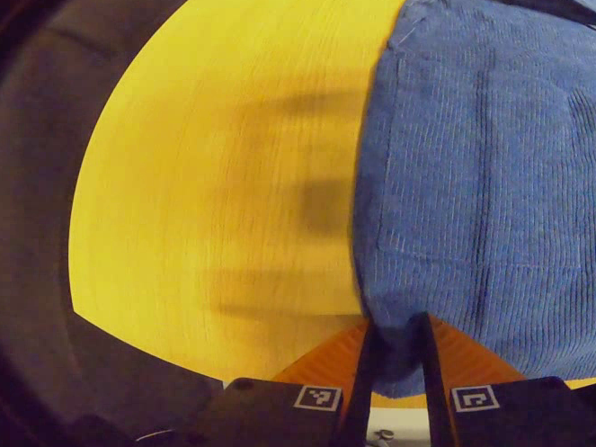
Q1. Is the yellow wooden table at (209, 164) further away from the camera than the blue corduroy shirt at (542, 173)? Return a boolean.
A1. true

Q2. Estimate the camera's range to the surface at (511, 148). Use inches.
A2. That's 4.6 inches.

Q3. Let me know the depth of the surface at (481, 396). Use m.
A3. Somewhere near 0.056 meters.

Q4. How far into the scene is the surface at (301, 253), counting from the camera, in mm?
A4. Close to 155 millimeters.

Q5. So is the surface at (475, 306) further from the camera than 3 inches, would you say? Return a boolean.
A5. true

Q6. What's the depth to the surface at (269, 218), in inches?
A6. 6.5 inches from the camera.

